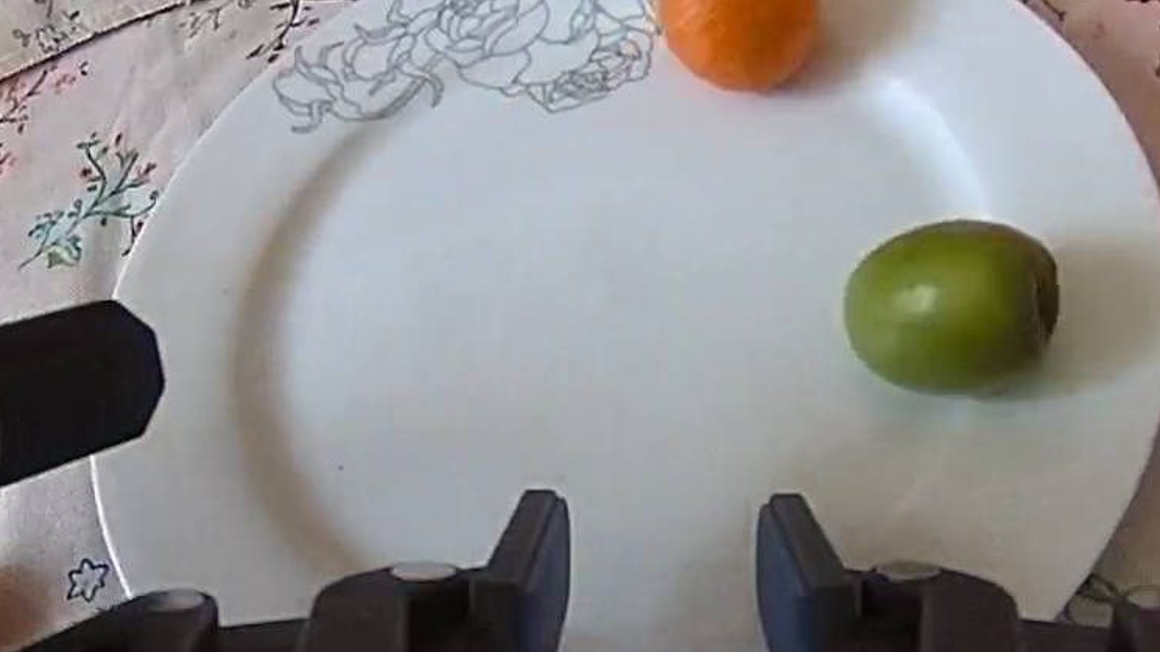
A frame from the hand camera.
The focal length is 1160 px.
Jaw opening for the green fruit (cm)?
3.5 centimetres
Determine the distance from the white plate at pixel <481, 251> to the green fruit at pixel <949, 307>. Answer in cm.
9.8 centimetres
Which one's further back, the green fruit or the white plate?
the white plate
